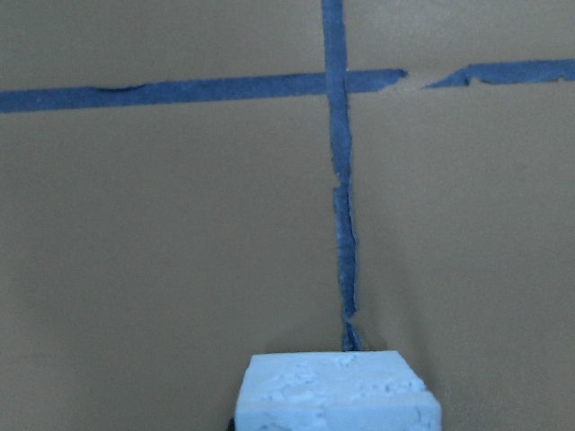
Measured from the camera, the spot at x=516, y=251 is 184 millimeters away.
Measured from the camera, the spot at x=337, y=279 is 184 millimeters away.
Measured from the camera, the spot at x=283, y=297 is 184 millimeters away.
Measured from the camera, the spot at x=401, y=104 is 187 millimeters away.
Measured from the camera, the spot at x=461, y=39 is 188 millimeters away.
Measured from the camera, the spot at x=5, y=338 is 184 millimeters away.
